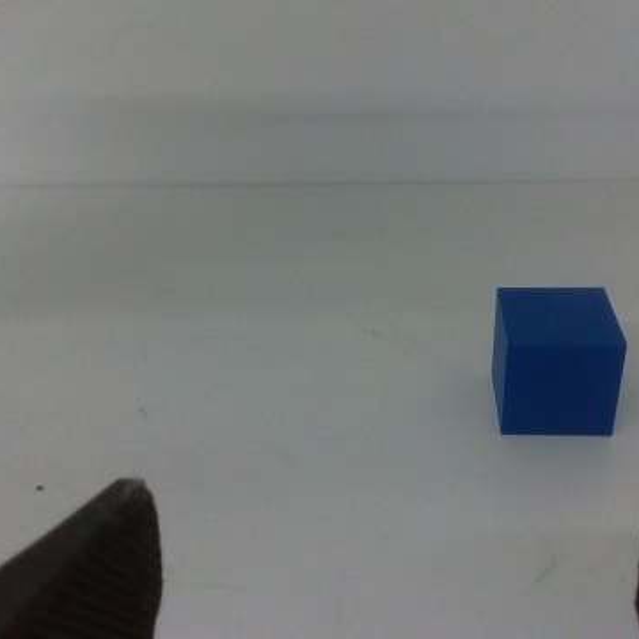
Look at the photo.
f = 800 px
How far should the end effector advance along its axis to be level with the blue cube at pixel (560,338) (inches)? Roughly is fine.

9 inches.

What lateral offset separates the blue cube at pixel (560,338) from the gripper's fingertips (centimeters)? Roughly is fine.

8 centimeters right.

